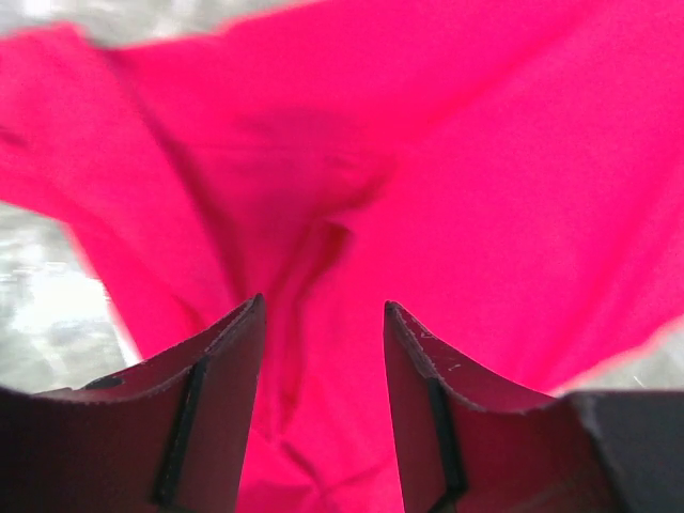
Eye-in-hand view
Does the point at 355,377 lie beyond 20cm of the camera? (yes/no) yes
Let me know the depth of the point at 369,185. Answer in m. 0.238m
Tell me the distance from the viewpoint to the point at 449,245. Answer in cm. 26.9cm
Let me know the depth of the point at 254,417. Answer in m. 0.250m
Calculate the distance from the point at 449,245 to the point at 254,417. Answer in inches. 6.3in
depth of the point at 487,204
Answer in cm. 27.1cm
